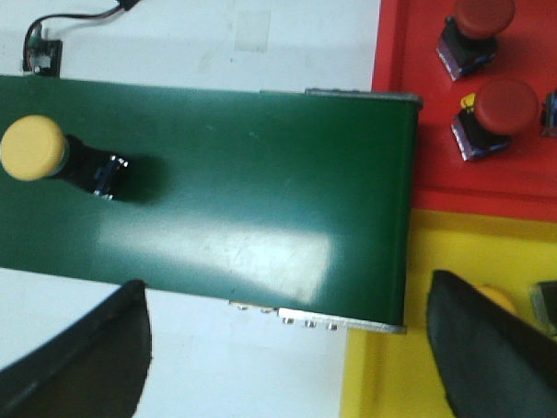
Q1. Would the centre of the photo get closer to the red tray located at (509,175) if the red tray located at (509,175) were nudged slightly leftward? Return JSON.
A1. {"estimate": "yes"}

Q2. To set a sponge in the opposite half of the image from the part of the red tray located at (509,175), should the robot put it in the left or right half? Return JSON.
A2. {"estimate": "left"}

